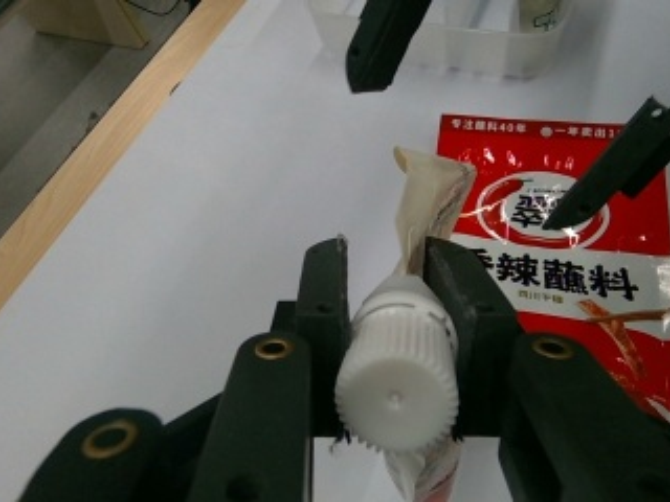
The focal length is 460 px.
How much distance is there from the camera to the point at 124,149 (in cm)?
46.7

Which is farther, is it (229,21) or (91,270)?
(229,21)

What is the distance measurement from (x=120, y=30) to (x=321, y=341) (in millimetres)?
1815

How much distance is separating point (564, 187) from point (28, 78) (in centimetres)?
192.2

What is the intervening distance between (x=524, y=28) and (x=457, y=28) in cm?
6.1

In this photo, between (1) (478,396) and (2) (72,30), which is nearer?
(1) (478,396)

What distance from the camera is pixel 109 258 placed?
37.7cm

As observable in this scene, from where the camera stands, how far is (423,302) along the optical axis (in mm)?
87

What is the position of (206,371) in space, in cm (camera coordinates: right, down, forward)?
(-8.8, 8.3, 31.2)

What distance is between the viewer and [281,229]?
1.168ft

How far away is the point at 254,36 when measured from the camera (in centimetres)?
48.4

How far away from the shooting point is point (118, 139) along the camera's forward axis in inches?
18.77

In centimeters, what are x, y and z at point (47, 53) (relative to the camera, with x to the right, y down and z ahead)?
(-107.8, -74.1, 169.4)

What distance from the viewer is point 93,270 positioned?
37.4cm

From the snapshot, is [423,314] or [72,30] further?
[72,30]

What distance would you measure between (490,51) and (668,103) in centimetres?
13.9

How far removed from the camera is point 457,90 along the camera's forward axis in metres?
0.389

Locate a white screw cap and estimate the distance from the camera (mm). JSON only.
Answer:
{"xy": [396, 362], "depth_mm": 74}
